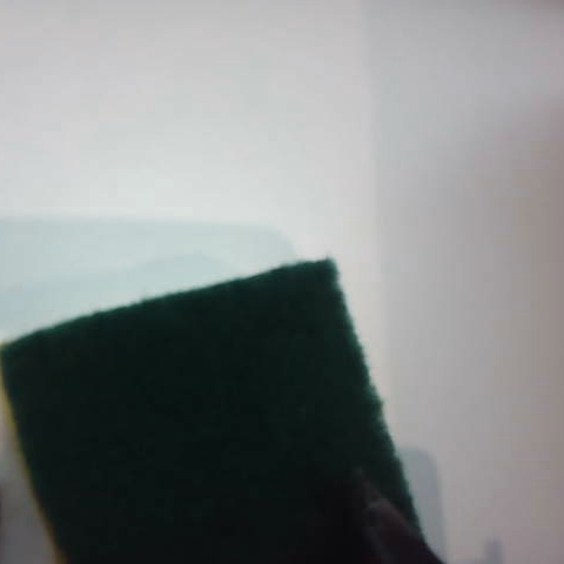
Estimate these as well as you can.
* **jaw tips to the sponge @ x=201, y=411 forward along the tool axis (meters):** 0.01
